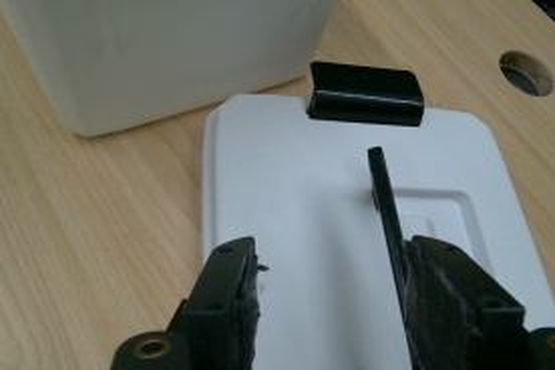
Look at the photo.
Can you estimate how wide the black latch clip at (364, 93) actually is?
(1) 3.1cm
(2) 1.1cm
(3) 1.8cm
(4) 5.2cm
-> 1
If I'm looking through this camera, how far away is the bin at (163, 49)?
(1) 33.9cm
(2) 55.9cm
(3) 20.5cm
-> 3
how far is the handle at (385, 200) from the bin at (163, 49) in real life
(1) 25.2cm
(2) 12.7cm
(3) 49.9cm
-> 2
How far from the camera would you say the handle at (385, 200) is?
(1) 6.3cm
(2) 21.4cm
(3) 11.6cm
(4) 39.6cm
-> 2
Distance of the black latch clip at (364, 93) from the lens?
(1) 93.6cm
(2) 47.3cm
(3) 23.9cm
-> 3
